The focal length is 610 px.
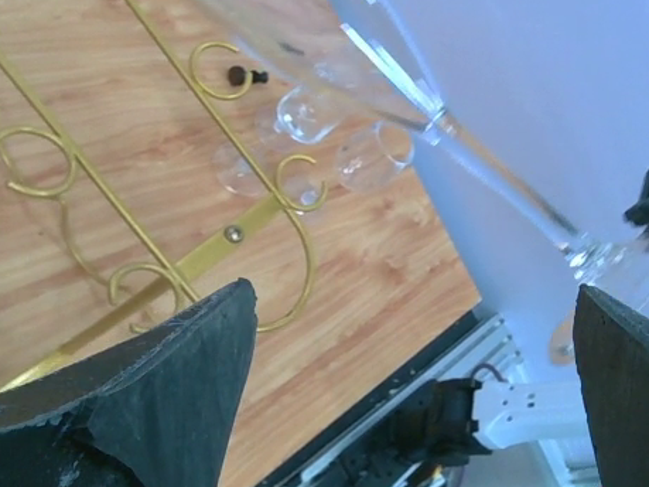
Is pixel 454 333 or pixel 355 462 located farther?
pixel 454 333

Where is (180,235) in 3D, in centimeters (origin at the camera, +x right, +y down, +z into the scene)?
(-15.3, -0.9, 69.2)

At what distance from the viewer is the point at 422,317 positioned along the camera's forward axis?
0.878 meters

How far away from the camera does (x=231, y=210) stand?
29.22 inches

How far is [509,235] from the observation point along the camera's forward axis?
0.935 metres

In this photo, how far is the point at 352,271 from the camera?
0.829 metres

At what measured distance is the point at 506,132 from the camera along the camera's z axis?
89.0 centimetres

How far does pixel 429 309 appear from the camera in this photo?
89.1 centimetres

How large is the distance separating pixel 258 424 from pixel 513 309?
1.617ft

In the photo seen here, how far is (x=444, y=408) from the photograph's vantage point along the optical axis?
2.226ft

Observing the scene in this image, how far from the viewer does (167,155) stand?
716mm

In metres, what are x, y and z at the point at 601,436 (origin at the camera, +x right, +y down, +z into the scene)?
(0.057, 0.040, 0.119)

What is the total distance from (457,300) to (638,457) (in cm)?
85.5

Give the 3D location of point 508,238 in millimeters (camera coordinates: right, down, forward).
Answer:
(291, -8, 940)

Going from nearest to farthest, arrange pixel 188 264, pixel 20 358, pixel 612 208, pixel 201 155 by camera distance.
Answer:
pixel 188 264
pixel 20 358
pixel 201 155
pixel 612 208

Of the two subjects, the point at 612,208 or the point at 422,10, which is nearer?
the point at 612,208

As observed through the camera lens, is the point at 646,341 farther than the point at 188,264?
No

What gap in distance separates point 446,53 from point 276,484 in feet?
2.129

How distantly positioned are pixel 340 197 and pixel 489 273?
30.0 centimetres

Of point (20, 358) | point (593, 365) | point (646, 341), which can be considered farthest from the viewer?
point (20, 358)

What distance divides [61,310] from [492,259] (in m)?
0.634

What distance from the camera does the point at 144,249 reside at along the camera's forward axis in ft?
2.175

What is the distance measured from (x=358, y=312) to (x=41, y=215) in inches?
15.01
